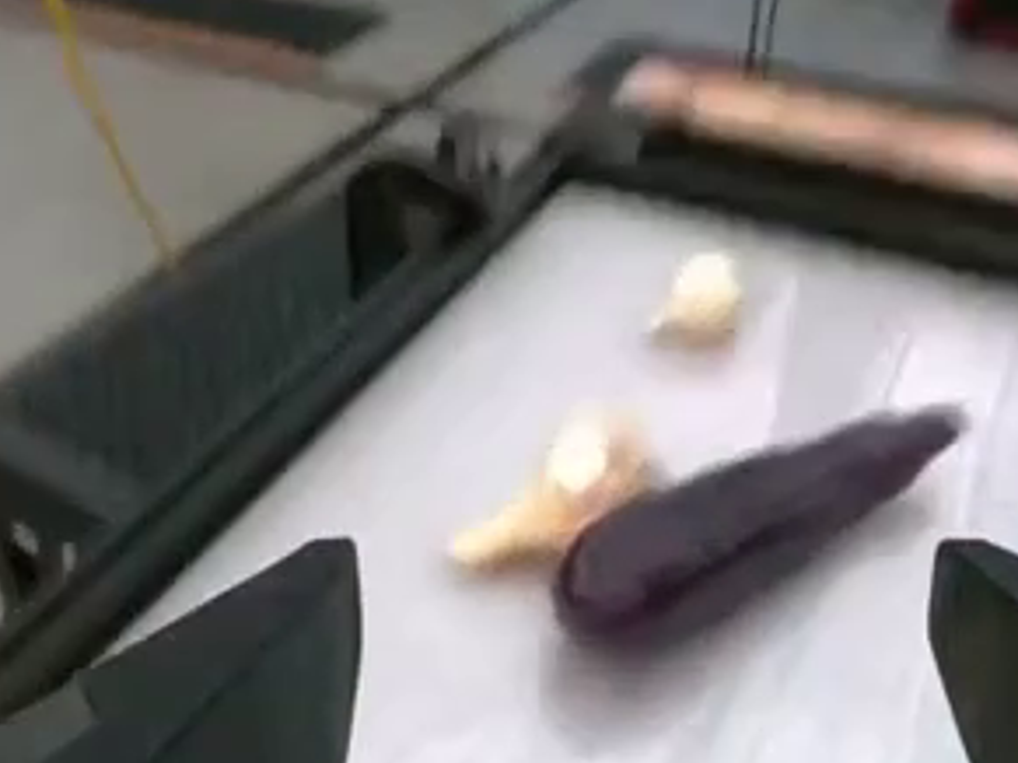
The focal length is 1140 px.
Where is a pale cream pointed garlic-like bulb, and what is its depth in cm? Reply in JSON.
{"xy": [596, 470], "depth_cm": 35.3}
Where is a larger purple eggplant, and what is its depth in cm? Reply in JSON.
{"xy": [704, 540], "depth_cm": 32.8}
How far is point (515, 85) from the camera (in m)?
2.842
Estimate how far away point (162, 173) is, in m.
2.446
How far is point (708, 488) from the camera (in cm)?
34.4
